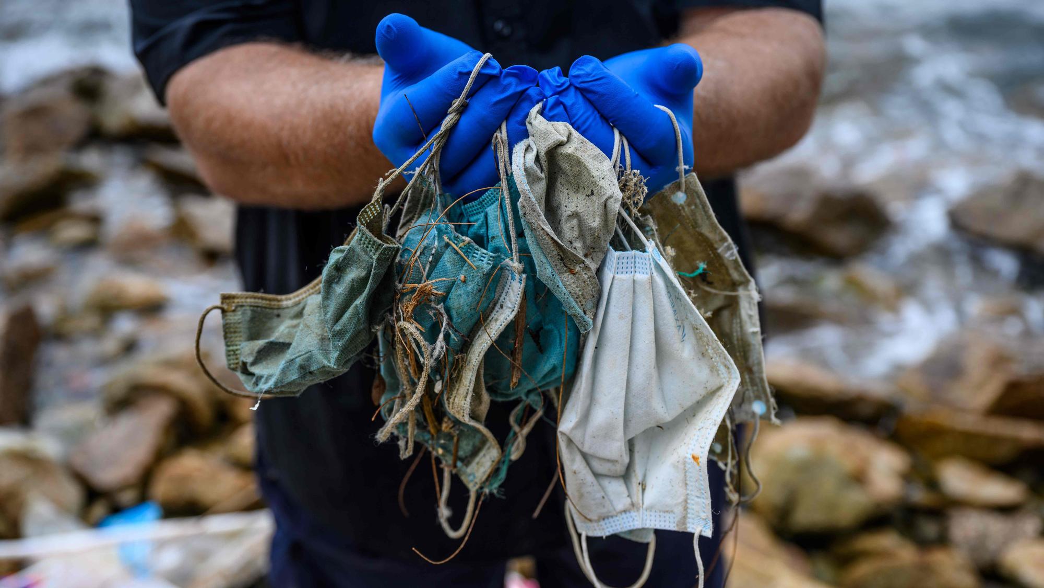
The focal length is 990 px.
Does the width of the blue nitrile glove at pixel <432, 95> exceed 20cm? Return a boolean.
False
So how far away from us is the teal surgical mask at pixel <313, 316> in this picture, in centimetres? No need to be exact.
It's about 62cm away.
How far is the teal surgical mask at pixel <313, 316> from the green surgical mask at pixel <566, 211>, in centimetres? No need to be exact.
About 17cm.
